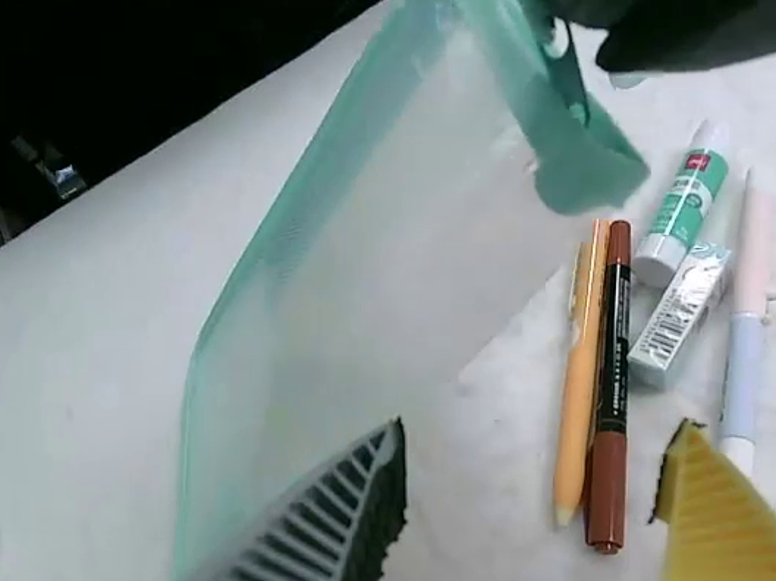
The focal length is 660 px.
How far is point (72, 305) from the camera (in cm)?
40.5
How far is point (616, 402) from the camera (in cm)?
23.5
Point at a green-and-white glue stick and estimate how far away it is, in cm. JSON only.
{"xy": [668, 241], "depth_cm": 27.1}
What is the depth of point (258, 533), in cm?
9.9
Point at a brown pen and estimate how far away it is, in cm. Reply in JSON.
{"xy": [609, 446], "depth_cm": 22.7}
